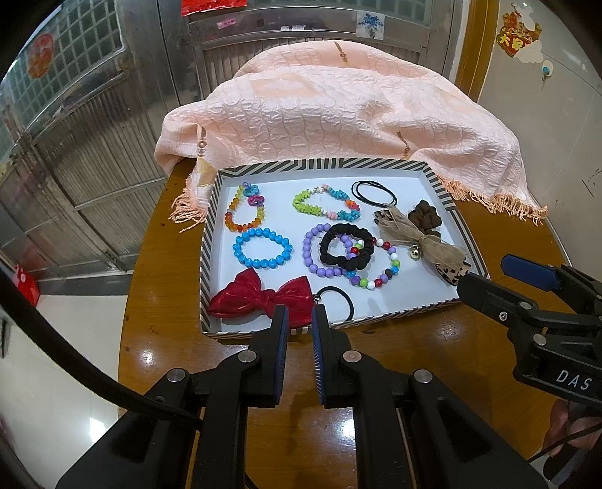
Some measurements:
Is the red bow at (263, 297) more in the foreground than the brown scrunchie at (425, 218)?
yes

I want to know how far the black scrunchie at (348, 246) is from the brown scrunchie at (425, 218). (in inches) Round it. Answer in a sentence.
It comes to 5 inches.

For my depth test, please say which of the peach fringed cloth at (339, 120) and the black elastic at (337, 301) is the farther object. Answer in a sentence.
I'd go with the peach fringed cloth.

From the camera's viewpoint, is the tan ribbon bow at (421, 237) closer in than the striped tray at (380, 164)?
yes

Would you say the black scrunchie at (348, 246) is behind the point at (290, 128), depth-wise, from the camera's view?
no

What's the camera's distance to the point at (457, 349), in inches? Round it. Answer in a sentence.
Its depth is about 8 inches.

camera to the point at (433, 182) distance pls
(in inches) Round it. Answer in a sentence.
I'd say 12 inches.

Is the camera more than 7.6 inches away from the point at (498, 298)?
no

